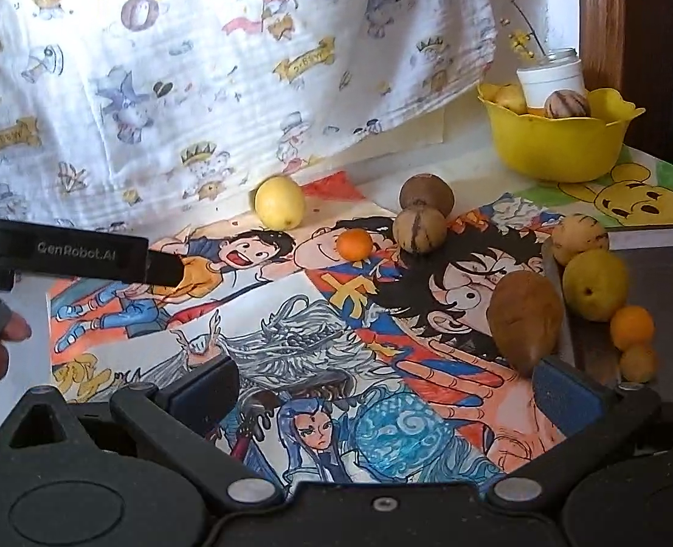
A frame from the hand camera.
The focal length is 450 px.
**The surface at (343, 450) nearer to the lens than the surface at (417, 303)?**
yes

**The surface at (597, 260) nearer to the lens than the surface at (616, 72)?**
yes

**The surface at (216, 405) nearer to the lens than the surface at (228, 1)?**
yes

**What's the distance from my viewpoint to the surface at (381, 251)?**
around 43.4 centimetres

